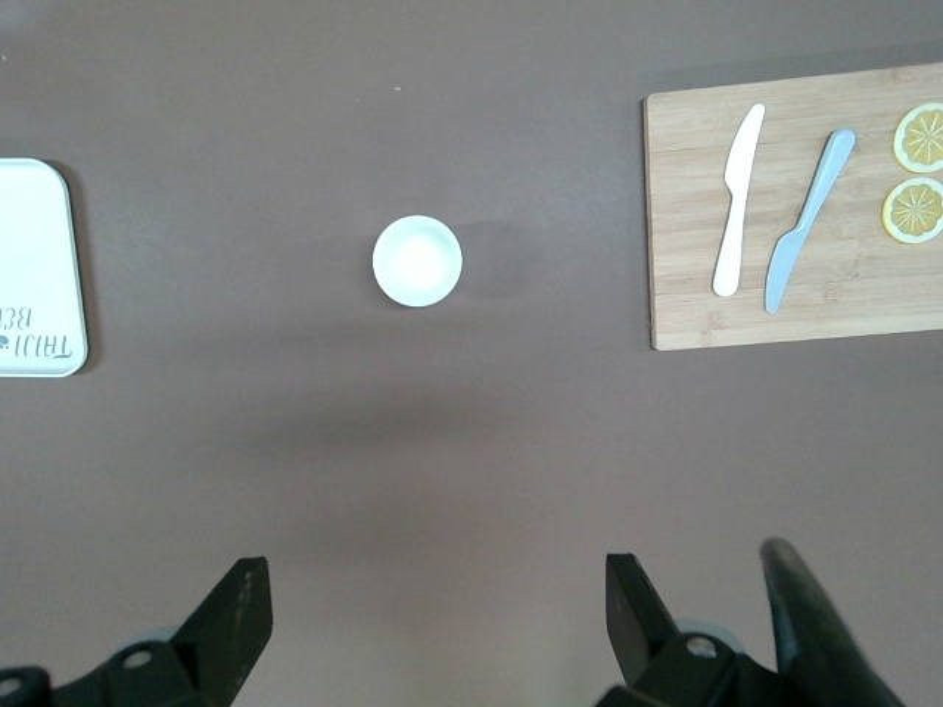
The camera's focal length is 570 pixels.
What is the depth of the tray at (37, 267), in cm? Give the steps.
Actual span ≈ 22.1 cm
Edge pixels: (44, 162), (44, 377)
Span in the image = 377 − 162 = 215 px
Depth = focal length × actual span / span in the image = 570 × 22.1 / 215 = 58.6 cm
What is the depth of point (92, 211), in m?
0.570
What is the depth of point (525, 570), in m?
0.617
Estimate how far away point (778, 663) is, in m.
0.103
